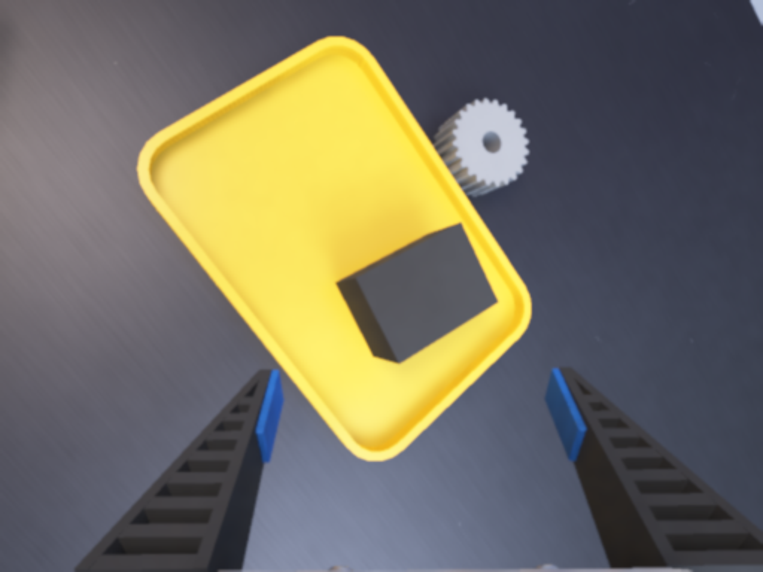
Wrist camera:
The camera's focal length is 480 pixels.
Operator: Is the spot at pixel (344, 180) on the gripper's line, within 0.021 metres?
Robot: No.
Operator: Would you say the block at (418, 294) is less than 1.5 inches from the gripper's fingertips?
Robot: No.
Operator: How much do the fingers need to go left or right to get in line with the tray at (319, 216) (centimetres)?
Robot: 3.7 centimetres to the left.
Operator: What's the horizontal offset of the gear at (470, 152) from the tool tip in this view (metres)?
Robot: 0.031 metres to the right.
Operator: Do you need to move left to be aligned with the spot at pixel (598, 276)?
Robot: No.
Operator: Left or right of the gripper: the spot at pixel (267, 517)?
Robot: Left.
